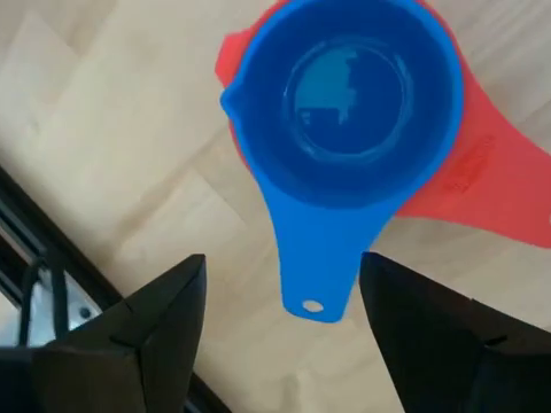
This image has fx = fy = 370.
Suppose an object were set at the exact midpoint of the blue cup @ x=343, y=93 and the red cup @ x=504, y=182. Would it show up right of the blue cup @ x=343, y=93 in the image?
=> yes
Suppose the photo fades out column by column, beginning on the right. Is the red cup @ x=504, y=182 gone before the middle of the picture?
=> yes
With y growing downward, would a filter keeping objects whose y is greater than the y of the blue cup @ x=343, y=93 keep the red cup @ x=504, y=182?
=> yes
